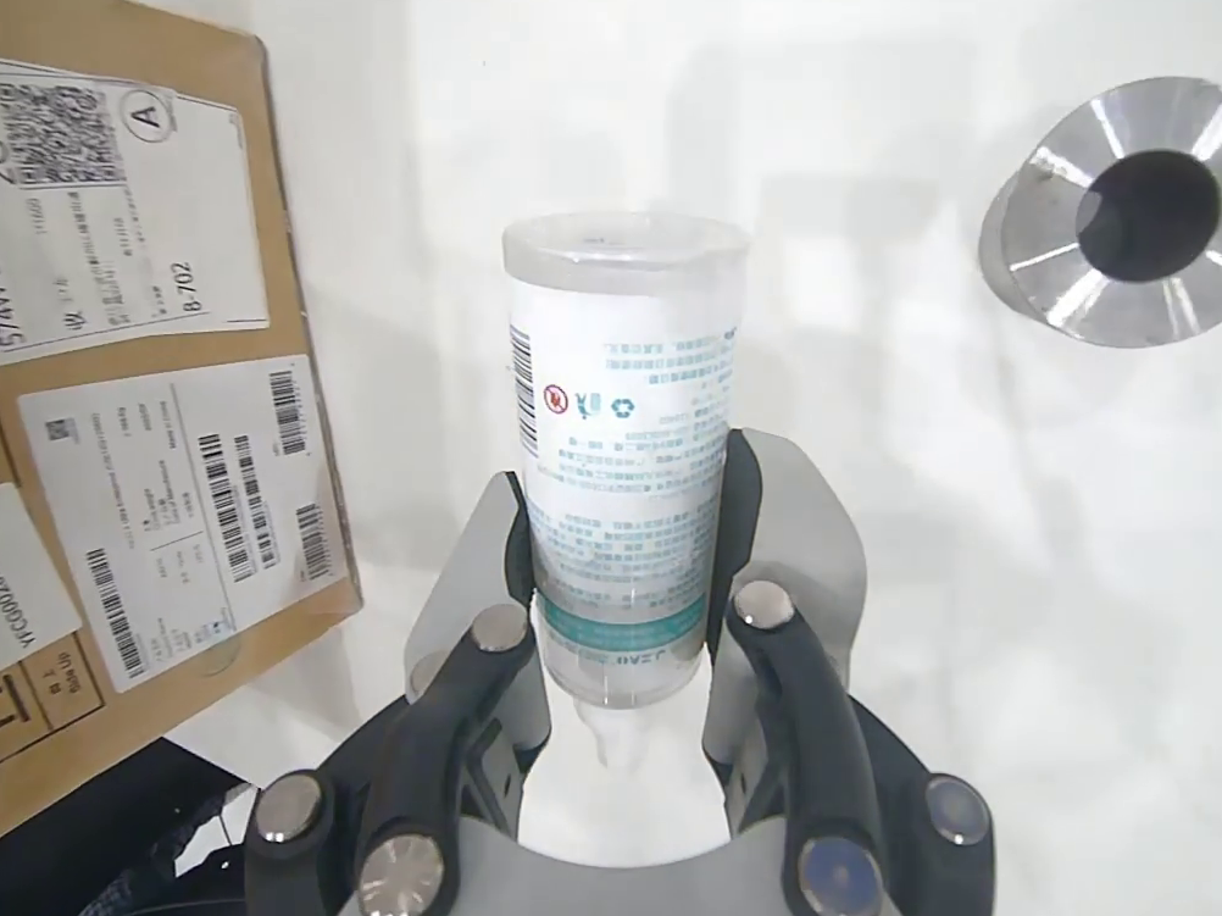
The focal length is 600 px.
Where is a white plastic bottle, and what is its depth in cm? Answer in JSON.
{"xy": [625, 315], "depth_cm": 7.9}
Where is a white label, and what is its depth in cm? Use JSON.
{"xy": [192, 493], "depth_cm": 20.3}
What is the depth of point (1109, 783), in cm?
15.8
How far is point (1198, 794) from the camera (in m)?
0.148
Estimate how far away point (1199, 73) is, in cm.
10.7
